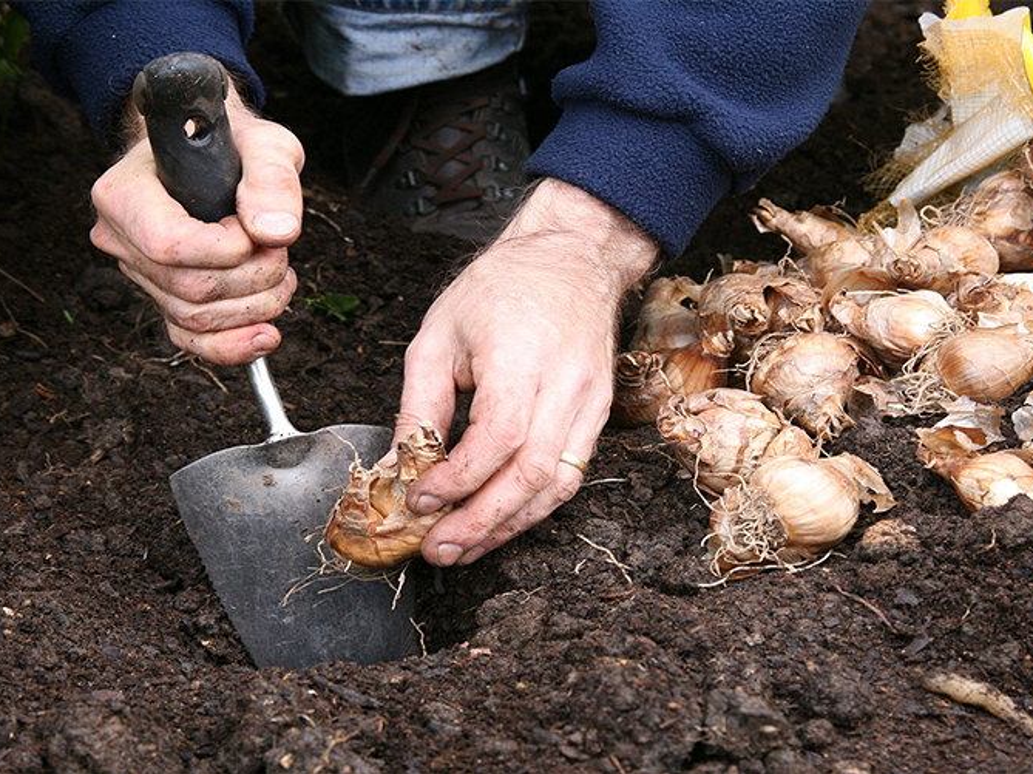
Input: Which is further into the scene, the garden trowel at [281, 470] or the sneaker at [443, 153]?
Output: The sneaker.
Input: For a 9 inches opening, is the sneaker at [443, 153] narrow enough?
Output: Yes.
Input: To pick up the garden trowel at [281, 470], how wide is it across?
Output: 4 inches.
